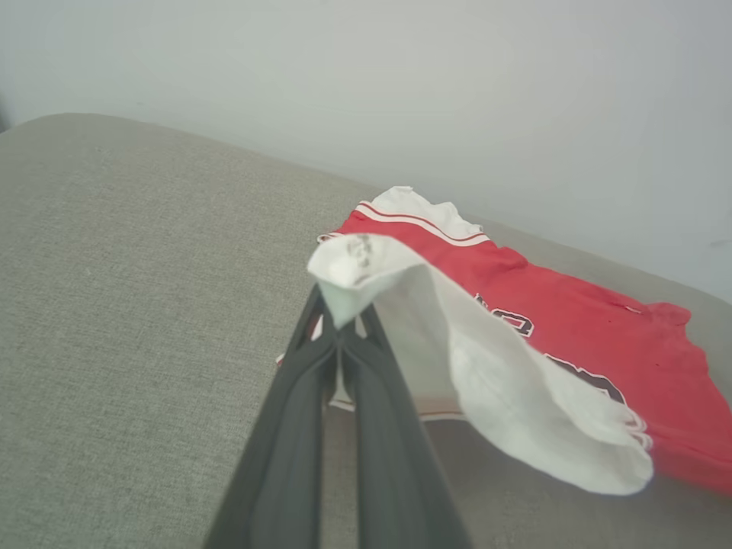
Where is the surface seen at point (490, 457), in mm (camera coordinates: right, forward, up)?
(88, 269, -129)

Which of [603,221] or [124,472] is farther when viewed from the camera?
[603,221]

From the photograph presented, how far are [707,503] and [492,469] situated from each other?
0.647 ft

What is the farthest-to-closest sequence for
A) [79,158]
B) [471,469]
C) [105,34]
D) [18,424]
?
[105,34] → [79,158] → [471,469] → [18,424]

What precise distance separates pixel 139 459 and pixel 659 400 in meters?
0.427

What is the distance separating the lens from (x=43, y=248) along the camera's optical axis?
27.7 cm

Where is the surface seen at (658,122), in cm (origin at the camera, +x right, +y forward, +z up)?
(47.1, 59.1, 24.5)

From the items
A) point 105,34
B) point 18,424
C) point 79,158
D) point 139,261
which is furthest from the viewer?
point 105,34

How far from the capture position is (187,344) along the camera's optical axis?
0.843ft

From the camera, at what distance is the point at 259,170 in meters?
0.452

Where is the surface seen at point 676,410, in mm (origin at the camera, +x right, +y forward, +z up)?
(290, 350, -127)

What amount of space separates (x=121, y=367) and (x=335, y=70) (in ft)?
1.675

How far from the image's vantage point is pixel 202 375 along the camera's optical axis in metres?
0.245

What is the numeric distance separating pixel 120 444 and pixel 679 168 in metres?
0.855

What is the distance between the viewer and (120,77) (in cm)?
58.6

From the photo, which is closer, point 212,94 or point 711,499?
point 711,499

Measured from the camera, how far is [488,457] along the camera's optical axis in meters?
0.269

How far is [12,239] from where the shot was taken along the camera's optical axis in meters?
0.276

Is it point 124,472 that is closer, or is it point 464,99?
point 124,472

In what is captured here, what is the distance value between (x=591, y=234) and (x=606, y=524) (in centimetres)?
60.5

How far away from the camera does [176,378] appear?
23.9 centimetres

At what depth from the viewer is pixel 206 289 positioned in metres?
0.293

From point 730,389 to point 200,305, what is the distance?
550 mm
